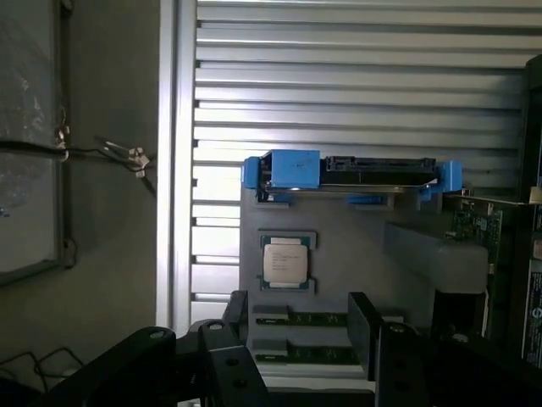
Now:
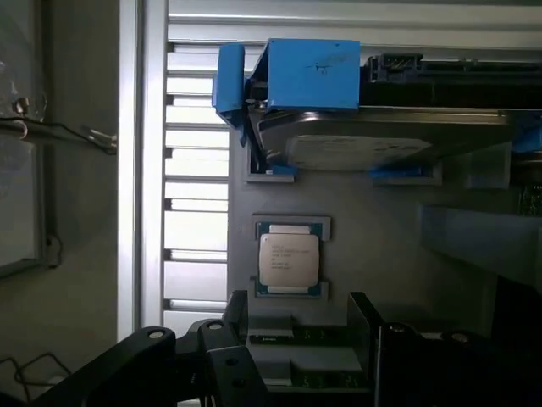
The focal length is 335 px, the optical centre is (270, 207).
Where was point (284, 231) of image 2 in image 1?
[282, 242]
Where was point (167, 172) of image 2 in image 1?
[194, 197]
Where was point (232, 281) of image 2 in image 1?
[243, 278]
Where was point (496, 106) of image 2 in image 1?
[396, 184]
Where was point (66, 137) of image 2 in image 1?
[96, 157]
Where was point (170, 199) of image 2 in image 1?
[196, 218]
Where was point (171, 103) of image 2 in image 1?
[197, 146]
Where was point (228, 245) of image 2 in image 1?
[240, 252]
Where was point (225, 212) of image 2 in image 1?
[238, 227]
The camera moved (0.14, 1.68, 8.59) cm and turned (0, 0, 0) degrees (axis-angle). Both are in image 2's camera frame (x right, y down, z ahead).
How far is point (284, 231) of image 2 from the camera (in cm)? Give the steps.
In image 1: (282, 242)
Lens distortion: small
Without the rotation = (282, 242) rotated by (0, 0, 0) degrees = (282, 242)
Disparity in y = 242 − 231 = 11 px
Pixels from centre = 242 − 207 = 35 px
Depth = (focal length × move down − pixels from centre × move ahead) / disparity = (335 × 1.68 − 35 × 8.59) / 11 = (562.8 − 300.65) / 11 = 262.15 / 11 = 23.8 cm
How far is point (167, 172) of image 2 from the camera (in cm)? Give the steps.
In image 1: (194, 197)
Lens distortion: small
Without the rotation = (194, 197) rotated by (0, 0, 0) degrees = (194, 197)
Disparity in x = 194 − 167 = 27 px
Pixels from centre = 194 − 270 = -76 px
Depth = (focal length × move right − pixels from centre × move ahead) / disparity = (335 × 0.14 − (-76) × 8.59) / 27 = (46.9 − (-652.84)) / 27 = 699.74 / 27 = 25.9 cm
